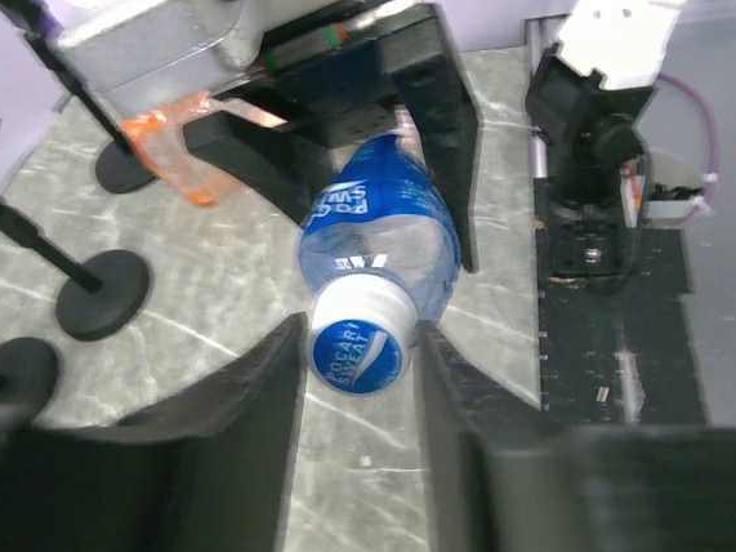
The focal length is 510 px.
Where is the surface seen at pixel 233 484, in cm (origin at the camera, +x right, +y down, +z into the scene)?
(-2.0, 3.2, 7.7)

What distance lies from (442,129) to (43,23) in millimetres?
557

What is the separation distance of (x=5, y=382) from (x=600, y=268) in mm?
578

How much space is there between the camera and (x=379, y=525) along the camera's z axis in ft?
1.23

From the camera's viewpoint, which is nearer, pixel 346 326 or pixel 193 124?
pixel 346 326

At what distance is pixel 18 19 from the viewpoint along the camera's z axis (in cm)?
52.2

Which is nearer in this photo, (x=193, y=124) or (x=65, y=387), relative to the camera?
(x=193, y=124)

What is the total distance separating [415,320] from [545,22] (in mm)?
630

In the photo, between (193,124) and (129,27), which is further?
(193,124)

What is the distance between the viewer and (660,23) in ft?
1.07

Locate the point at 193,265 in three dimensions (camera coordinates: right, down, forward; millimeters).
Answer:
(-190, -12, 557)

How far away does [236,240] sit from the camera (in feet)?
1.84

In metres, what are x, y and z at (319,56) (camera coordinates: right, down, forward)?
(-0.016, -0.071, 0.163)

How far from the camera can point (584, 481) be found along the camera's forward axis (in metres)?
0.03

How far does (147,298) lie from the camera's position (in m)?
0.55

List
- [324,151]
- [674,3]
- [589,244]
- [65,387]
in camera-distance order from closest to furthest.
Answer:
[324,151] → [674,3] → [589,244] → [65,387]

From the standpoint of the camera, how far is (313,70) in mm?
168

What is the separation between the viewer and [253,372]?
0.10 meters

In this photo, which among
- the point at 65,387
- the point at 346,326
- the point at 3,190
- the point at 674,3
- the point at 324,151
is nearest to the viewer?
the point at 346,326

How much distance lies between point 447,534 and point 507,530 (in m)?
0.03

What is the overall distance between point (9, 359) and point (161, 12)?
1.787 feet

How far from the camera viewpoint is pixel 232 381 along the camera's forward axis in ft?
0.32

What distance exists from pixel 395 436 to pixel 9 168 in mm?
708
